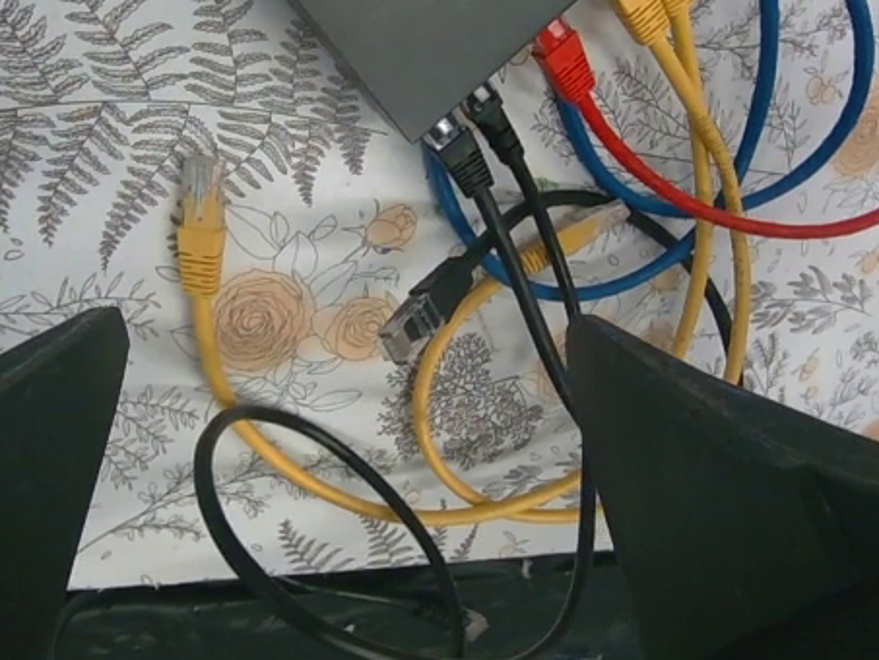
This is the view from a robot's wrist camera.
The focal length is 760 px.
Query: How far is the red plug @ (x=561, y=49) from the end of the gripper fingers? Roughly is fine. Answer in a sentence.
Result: The gap between the jaw tips and the red plug @ (x=561, y=49) is about 131 millimetres.
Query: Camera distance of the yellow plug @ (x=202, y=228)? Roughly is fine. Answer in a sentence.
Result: The camera is separated from the yellow plug @ (x=202, y=228) by 229 millimetres.
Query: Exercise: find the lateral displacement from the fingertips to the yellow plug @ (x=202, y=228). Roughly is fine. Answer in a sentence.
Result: Seen from the wrist camera, the yellow plug @ (x=202, y=228) is offset from the fingertips by 43 millimetres left.
